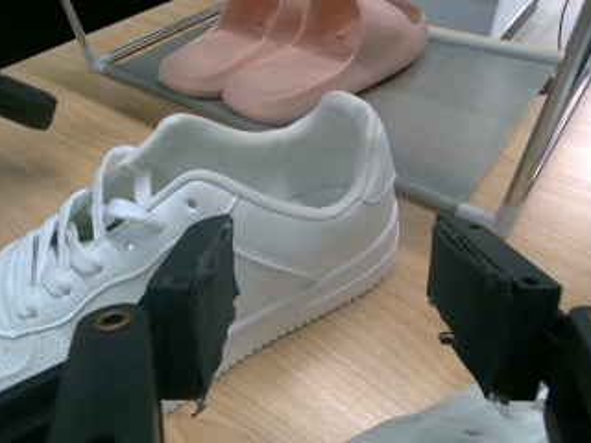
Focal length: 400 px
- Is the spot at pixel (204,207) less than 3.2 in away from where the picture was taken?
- No.
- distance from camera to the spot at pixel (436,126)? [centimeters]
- 34.4 cm.
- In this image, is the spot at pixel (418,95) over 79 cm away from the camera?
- No.
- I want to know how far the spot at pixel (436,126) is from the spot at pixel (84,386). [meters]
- 0.343 m.
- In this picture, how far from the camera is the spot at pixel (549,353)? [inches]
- 2.8 in.
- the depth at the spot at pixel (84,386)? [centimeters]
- 5.3 cm.
